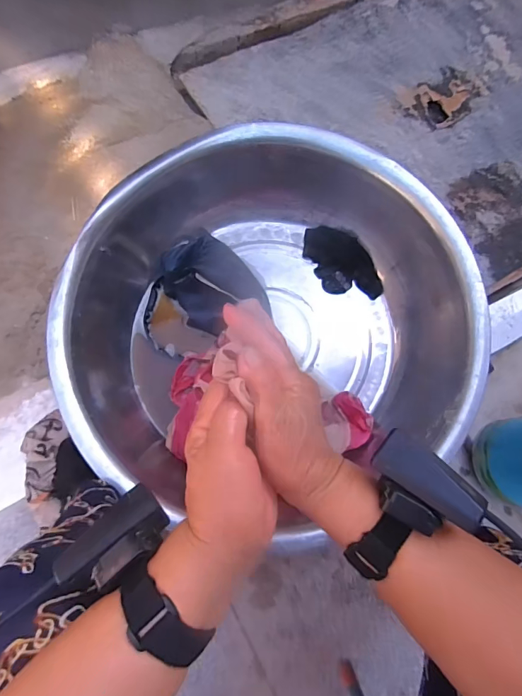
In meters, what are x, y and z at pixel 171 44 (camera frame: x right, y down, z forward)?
(-0.223, -0.758, 0.988)

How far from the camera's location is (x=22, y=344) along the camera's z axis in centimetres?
75.0

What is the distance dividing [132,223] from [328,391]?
46.5cm

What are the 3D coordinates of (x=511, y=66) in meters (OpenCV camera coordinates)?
(0.664, -0.746, 1.052)

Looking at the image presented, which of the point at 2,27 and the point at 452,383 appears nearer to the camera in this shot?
the point at 452,383

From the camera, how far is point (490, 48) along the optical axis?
1.059 metres

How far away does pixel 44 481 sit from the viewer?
685 mm

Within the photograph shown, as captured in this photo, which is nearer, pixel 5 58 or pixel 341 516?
pixel 341 516

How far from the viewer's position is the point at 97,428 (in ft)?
1.941

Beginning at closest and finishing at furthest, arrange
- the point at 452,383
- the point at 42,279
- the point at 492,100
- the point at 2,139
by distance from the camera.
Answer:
the point at 452,383 < the point at 42,279 < the point at 2,139 < the point at 492,100

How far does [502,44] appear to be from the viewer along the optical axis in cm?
105.9

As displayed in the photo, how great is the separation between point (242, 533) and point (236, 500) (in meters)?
0.020

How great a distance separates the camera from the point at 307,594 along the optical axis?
663 millimetres

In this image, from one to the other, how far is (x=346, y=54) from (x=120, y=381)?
101.3 centimetres

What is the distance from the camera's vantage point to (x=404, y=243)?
705mm

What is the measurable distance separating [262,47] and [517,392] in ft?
3.464

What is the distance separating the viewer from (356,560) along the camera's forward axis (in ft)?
0.883

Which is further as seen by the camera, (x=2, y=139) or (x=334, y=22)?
(x=334, y=22)

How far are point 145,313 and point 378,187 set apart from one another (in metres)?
0.482

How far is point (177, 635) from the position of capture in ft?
0.748

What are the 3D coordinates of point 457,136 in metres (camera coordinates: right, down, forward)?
(0.501, -0.539, 1.007)

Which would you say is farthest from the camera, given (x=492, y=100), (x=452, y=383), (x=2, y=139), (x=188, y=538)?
(x=492, y=100)

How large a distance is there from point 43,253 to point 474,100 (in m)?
1.125
